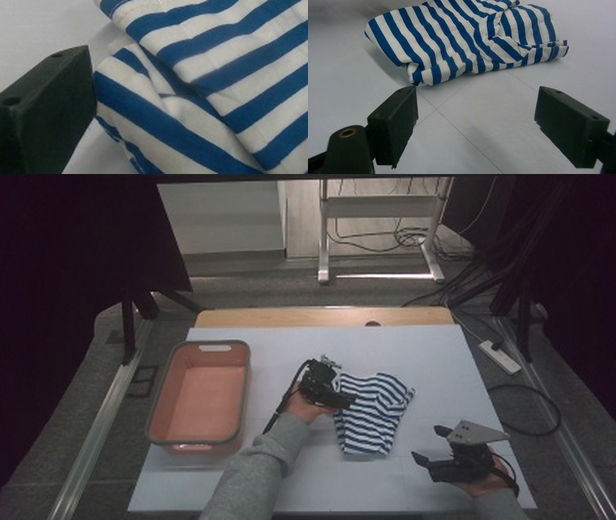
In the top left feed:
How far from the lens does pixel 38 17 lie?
163mm

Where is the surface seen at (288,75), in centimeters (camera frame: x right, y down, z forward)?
(6.3, -0.5, 13.0)

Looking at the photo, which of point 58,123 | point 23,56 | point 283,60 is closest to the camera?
point 58,123

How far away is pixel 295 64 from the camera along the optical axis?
13.3 cm

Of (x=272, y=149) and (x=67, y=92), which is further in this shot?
(x=272, y=149)

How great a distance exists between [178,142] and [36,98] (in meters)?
0.050

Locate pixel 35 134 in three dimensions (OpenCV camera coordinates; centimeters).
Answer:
(-2.8, 1.1, 7.3)

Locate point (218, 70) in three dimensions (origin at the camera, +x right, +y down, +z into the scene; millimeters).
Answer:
(27, -7, 117)

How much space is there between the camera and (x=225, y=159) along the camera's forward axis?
10.9 cm

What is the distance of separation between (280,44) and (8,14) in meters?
0.140

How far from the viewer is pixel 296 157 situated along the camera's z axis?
111mm

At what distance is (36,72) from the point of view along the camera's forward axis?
0.083 m

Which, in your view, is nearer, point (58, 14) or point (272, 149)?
point (272, 149)

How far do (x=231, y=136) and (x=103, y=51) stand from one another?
0.082 meters

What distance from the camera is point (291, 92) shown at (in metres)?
0.126

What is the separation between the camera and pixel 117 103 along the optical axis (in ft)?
0.338

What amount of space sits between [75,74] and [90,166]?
60 millimetres

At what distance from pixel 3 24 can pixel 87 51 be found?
83mm

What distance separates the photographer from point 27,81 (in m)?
0.079

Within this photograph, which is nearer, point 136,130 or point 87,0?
point 136,130

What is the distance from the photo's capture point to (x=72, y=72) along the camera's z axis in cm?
8.9

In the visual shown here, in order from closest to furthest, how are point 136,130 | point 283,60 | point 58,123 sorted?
point 58,123
point 136,130
point 283,60
